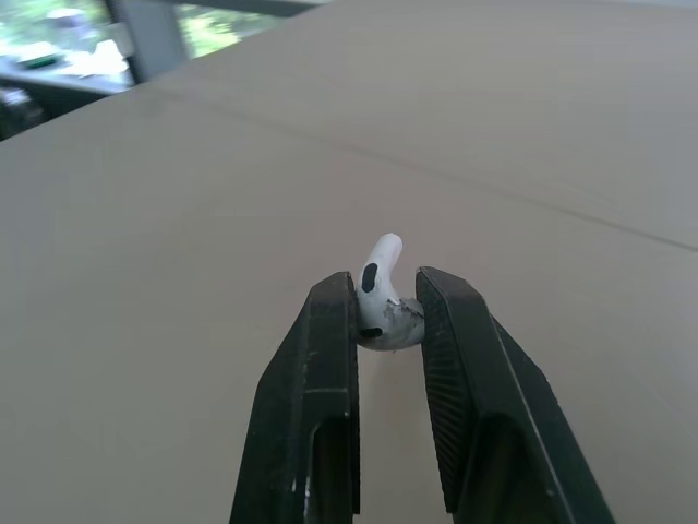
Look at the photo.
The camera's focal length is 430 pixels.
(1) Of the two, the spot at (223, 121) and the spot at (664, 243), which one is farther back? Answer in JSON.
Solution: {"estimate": "spot at (223, 121)"}
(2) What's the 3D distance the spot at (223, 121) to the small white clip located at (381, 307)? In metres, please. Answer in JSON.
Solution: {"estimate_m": 0.267}
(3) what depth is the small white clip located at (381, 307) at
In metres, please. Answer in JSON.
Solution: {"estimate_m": 0.084}
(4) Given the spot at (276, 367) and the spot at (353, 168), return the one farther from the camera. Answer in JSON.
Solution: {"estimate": "spot at (353, 168)"}
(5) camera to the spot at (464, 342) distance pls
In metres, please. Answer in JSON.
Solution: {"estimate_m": 0.067}
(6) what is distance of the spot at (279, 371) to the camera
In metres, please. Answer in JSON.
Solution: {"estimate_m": 0.067}
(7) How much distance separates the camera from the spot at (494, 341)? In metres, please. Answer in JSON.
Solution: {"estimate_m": 0.067}
